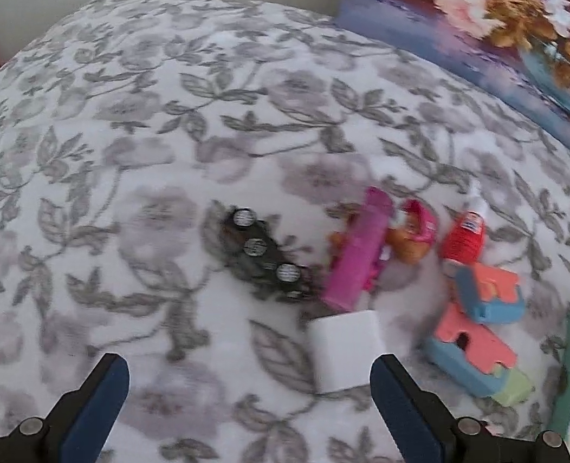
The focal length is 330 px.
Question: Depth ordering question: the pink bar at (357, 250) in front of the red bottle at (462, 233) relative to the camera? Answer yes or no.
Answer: Yes

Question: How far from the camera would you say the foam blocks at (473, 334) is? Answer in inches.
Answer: 7.3 inches

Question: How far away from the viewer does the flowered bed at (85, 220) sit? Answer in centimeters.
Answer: 22.9 centimeters

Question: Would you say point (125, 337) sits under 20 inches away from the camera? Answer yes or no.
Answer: Yes

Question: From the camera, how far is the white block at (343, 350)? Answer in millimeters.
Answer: 172 millimeters

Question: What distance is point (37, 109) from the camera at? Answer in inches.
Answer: 11.8 inches

